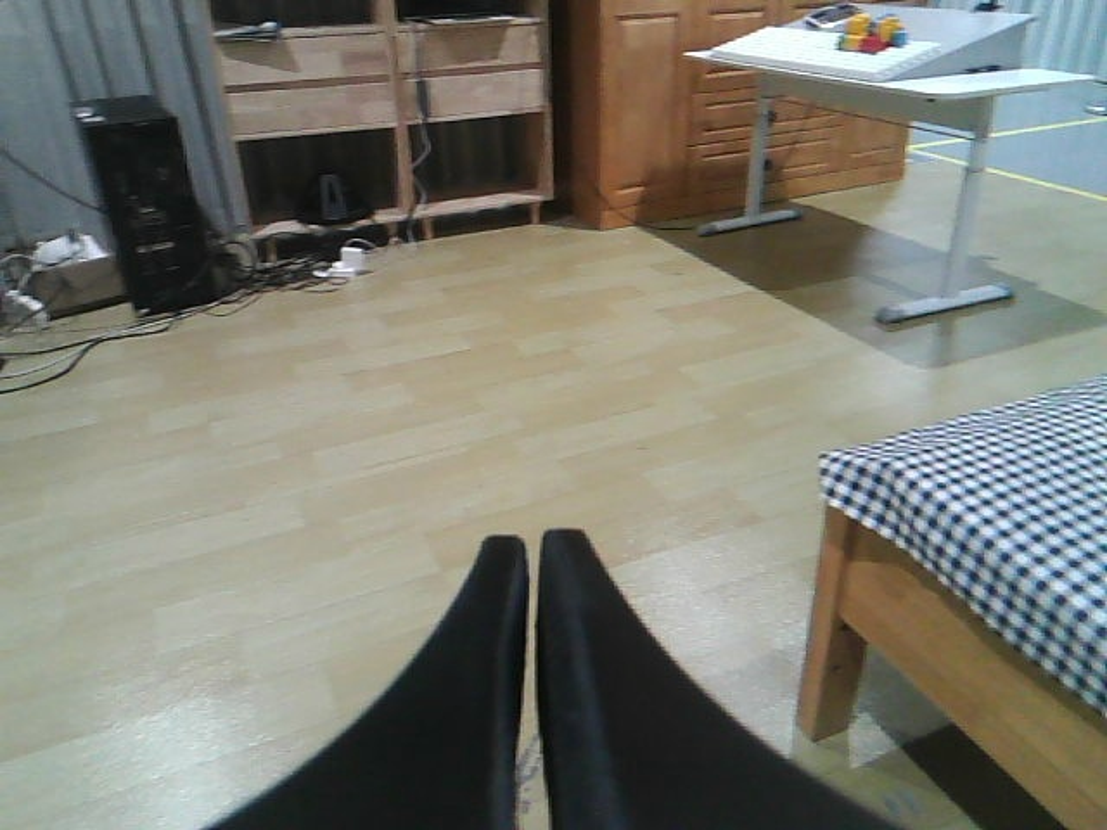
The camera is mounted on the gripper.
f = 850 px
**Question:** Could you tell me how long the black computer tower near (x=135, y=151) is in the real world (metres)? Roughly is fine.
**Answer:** 0.67 metres

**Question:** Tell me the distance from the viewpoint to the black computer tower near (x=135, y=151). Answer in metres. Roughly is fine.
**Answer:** 2.48 metres

